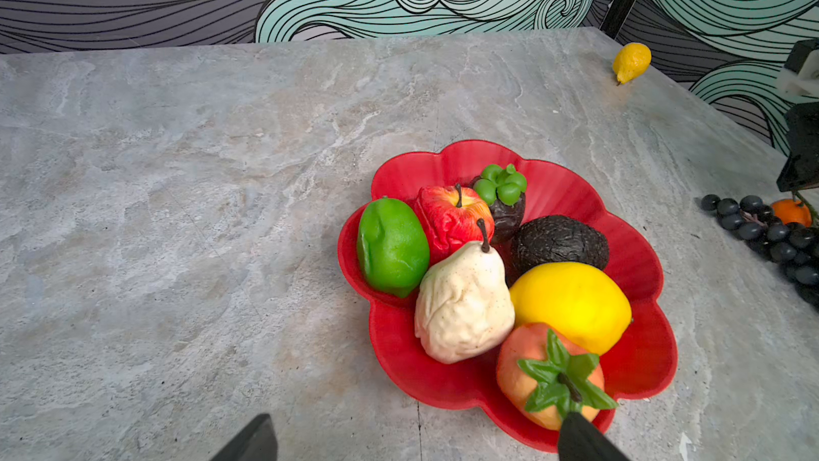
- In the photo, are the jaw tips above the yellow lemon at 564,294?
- Nope.
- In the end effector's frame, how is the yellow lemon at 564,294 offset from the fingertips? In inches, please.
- It's 4.1 in right, 2.1 in down and 5.0 in forward in the gripper's frame.
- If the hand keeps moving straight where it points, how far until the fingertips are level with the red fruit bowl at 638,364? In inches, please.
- It's 4.2 in.
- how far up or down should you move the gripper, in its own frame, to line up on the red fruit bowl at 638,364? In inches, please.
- The gripper should go 3.7 in down.
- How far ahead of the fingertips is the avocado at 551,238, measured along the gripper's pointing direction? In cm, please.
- Around 18.2 cm forward.
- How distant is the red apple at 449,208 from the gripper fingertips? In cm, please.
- I estimate 17.4 cm.
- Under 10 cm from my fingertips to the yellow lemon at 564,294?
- nope
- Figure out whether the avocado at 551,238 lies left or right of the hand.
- That's right.
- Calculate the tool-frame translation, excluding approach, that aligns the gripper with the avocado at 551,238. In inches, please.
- To line the gripper up with the avocado at 551,238 in its own frame, it should move 4.4 in right and 1.6 in down.
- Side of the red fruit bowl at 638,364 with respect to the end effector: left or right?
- Hmm, right.
